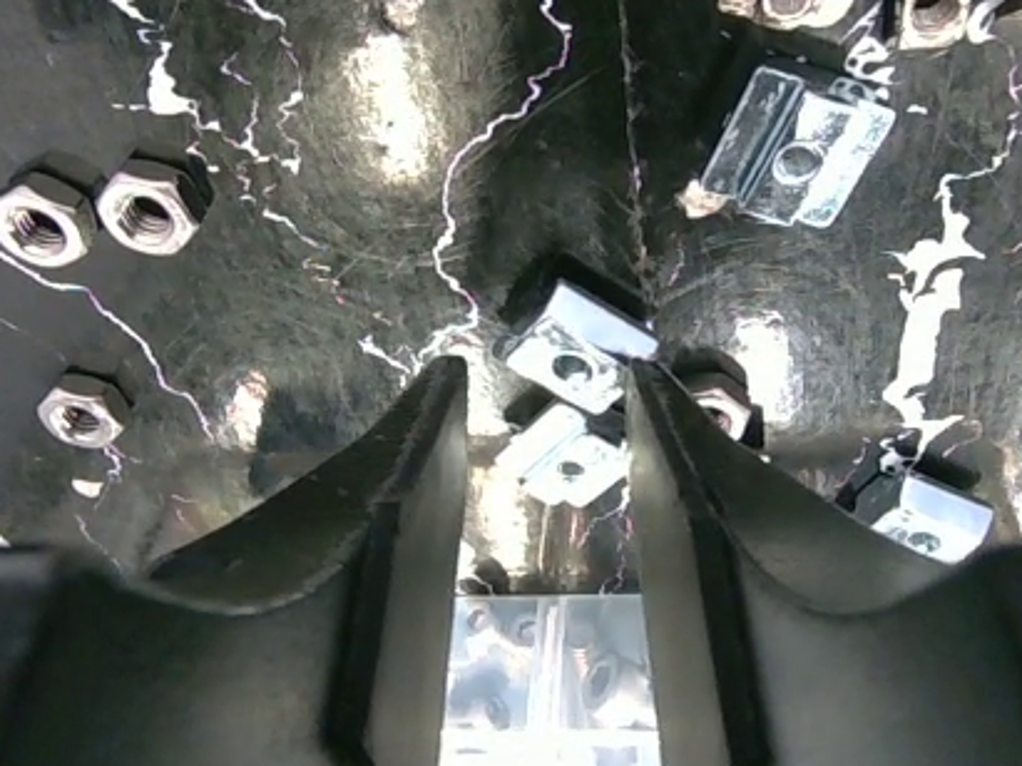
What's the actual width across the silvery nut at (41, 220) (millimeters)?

roughly 14 mm

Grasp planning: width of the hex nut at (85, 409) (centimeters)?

roughly 1.4 cm

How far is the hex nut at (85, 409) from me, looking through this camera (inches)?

roughly 6.7 in

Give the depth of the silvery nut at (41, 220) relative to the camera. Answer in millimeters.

roughly 150 mm

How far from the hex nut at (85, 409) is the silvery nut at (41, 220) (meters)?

roughly 0.038 m

